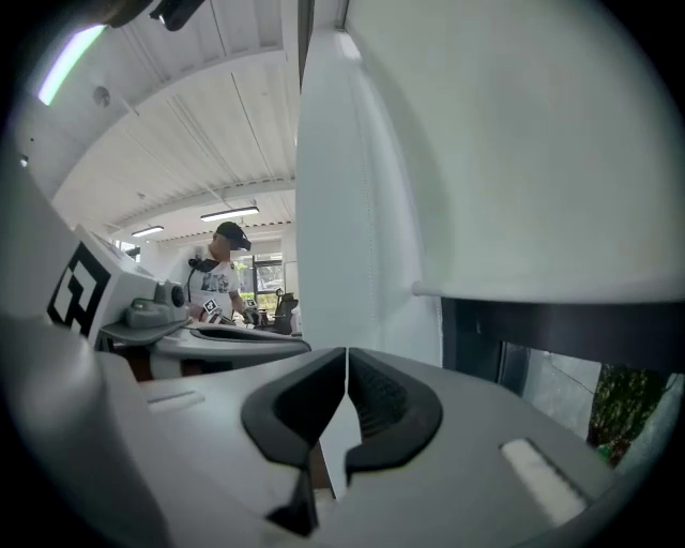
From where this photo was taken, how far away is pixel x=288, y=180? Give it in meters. About 2.41 m.
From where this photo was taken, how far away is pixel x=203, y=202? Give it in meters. About 2.24 m.
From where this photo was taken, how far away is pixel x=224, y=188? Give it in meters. About 2.25 m.
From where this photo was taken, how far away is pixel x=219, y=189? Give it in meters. About 2.24 m.
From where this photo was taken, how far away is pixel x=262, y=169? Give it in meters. About 2.06 m.
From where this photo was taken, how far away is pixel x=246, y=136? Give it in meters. About 1.41 m.
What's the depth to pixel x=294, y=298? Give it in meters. About 3.00 m.
